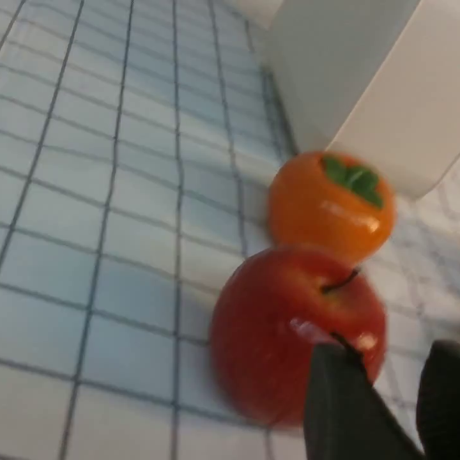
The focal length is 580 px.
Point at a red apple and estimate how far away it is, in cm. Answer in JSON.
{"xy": [295, 294], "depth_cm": 24.1}
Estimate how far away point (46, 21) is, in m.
0.506
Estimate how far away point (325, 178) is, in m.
0.361
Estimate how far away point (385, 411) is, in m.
0.089
